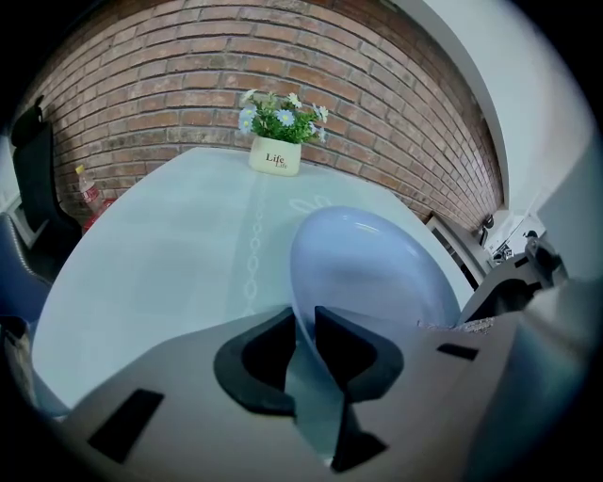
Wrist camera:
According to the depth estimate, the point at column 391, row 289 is 6 in from the camera.
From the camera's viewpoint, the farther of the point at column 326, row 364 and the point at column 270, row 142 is the point at column 270, row 142.
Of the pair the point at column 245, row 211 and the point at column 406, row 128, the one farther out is the point at column 406, row 128.
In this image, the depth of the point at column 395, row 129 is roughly 16 in.
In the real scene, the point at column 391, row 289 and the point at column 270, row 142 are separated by 13 in, point to point.
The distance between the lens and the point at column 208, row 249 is 5 in.
